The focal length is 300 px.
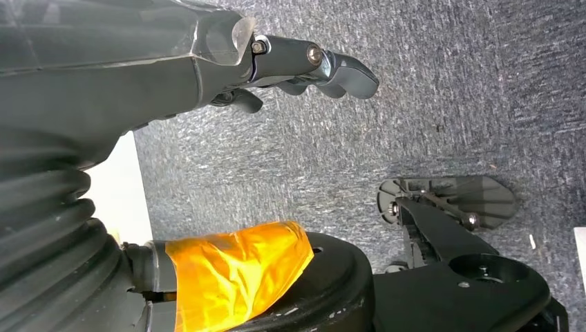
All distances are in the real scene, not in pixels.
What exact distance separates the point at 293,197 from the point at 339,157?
0.808 ft

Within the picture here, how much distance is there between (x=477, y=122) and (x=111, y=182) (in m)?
1.76

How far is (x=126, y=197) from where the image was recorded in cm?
168.6

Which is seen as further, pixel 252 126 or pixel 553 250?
pixel 252 126

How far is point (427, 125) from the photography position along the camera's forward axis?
2.796 ft

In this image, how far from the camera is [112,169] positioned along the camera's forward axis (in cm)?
166.8

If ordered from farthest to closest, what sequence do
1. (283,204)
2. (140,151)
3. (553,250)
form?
1. (140,151)
2. (283,204)
3. (553,250)

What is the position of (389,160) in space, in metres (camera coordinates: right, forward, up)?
(0.292, 0.920, 0.027)

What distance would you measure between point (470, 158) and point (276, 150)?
0.65 meters

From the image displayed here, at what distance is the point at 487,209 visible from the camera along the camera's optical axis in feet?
2.59

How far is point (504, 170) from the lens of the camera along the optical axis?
76.3 centimetres

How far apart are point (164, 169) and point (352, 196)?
3.418ft

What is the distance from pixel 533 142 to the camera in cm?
72.6

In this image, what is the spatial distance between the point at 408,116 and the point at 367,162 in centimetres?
18.5

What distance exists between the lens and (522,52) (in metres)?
0.72

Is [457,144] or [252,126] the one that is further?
[252,126]

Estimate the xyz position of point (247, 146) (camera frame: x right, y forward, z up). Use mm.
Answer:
(-196, 1228, 90)

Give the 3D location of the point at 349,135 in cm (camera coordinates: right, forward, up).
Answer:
(18.0, 98.4, 10.9)

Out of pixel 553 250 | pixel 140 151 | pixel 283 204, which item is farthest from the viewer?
pixel 140 151

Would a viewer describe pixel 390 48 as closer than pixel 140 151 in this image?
Yes

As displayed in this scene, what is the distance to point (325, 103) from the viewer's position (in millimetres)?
1020

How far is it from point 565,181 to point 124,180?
1903 millimetres

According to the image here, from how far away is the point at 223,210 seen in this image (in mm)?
1341
